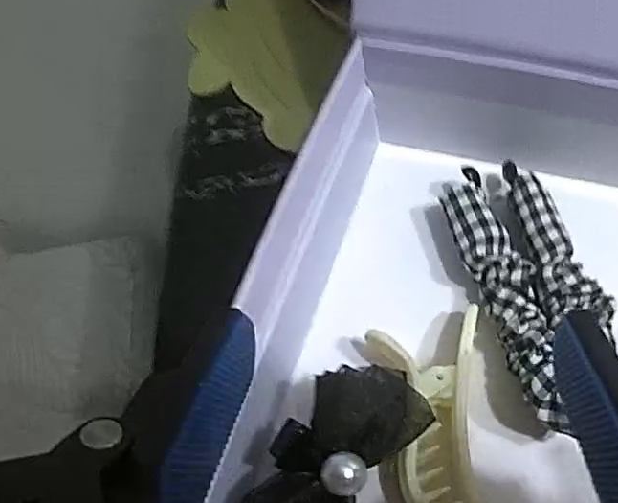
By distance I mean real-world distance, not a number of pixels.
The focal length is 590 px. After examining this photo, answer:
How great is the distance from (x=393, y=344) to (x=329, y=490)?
51mm

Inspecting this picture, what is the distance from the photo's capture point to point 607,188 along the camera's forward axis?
201 mm

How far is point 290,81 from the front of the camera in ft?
0.848

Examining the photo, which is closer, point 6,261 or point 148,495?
point 148,495

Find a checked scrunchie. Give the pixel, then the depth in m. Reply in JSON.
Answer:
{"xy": [521, 274], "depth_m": 0.174}

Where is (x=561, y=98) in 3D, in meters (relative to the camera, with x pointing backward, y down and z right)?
(-0.174, -0.049, 0.081)

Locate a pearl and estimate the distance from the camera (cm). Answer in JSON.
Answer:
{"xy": [343, 474], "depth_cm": 14.2}

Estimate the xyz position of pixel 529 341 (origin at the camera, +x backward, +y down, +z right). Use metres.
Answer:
(-0.162, 0.028, 0.063)

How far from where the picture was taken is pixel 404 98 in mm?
201

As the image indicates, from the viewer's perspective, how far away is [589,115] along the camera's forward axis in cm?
17.4

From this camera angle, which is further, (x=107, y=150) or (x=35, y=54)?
(x=107, y=150)

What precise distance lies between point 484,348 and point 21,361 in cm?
51.7

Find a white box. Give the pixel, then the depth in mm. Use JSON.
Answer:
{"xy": [320, 197], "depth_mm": 185}

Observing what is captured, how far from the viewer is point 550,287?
0.559 feet

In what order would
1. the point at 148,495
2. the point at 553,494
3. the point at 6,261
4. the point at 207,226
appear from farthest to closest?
the point at 6,261
the point at 207,226
the point at 553,494
the point at 148,495

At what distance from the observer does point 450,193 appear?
0.193 metres

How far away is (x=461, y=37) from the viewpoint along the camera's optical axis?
0.172 m

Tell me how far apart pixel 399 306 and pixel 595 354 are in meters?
0.107

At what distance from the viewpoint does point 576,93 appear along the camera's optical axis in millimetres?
168

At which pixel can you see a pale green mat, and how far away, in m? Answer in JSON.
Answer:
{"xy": [253, 44], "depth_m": 0.274}

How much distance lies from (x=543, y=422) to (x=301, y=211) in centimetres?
9.6
